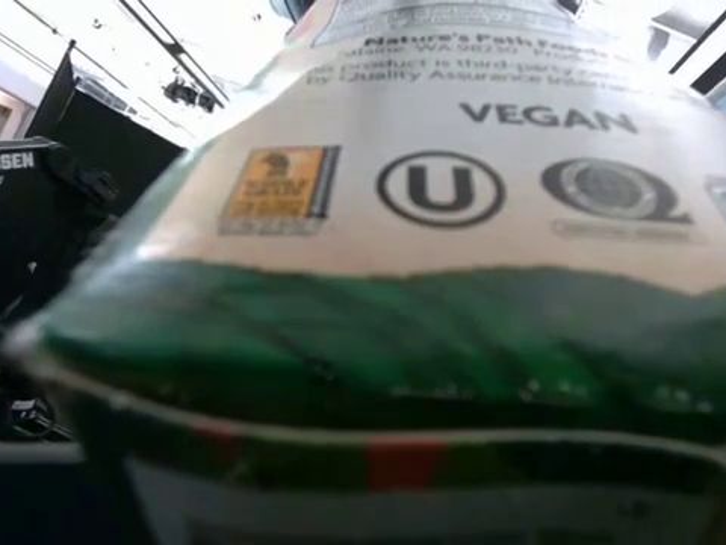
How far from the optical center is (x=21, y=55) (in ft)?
13.297

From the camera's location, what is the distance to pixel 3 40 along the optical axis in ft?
13.290

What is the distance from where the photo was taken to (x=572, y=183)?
0.196 feet

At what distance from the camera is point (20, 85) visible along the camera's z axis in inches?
159.69

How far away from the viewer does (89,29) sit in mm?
3736

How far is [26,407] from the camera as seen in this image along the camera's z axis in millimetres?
858

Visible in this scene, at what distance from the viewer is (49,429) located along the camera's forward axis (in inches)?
34.70

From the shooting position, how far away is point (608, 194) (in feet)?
0.194

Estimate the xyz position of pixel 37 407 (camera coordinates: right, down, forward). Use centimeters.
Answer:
(-55.7, 23.2, 87.4)

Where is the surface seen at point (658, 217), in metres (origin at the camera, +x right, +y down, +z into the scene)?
(0.036, -0.007, 0.057)

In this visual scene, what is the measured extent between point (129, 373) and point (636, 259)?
5.3cm
